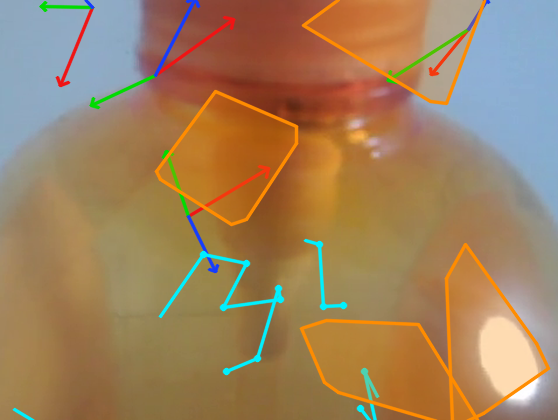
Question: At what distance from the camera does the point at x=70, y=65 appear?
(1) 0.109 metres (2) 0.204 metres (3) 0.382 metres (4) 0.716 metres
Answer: 3

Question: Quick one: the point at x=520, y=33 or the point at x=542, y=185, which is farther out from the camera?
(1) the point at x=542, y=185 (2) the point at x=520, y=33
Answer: 1

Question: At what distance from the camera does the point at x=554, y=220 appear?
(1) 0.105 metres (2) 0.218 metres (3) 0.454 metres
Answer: 3

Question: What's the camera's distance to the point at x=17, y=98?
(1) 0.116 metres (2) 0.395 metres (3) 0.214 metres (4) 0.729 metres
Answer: 2

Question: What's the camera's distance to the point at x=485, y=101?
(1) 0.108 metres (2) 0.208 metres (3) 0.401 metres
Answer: 3

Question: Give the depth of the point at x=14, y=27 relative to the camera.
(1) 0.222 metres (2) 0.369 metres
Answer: 2

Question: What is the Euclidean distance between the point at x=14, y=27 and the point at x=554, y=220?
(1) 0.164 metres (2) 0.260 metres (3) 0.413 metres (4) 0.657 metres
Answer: 3

